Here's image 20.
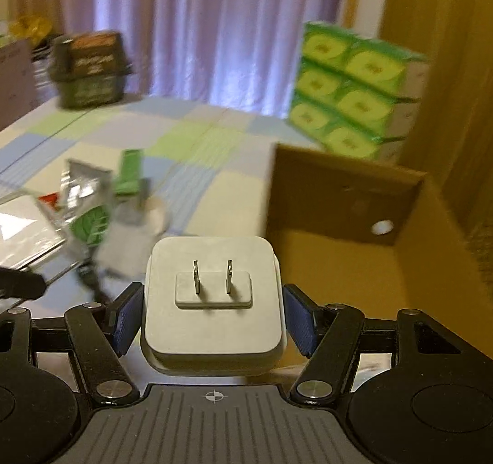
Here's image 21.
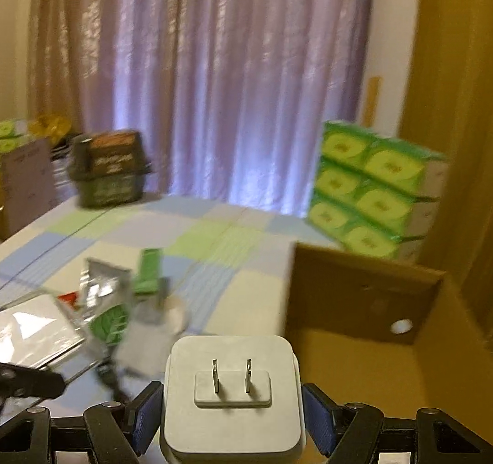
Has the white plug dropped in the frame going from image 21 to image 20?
no
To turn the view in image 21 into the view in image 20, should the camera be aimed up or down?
down
